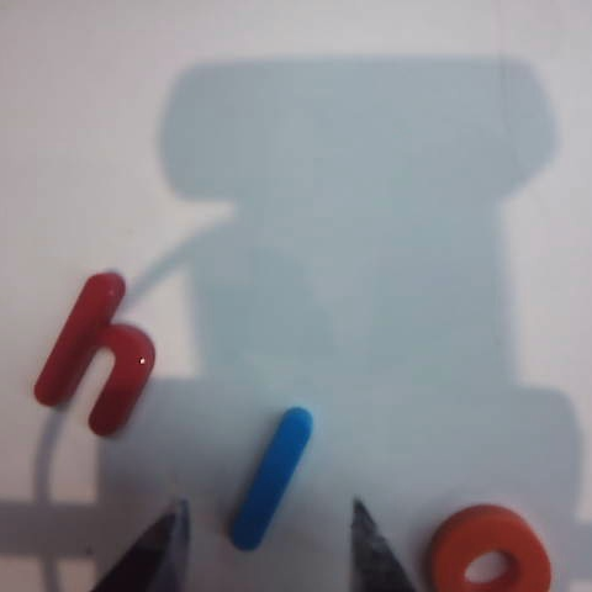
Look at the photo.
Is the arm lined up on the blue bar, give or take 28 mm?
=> yes
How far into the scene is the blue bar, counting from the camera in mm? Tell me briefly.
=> Roughly 122 mm.
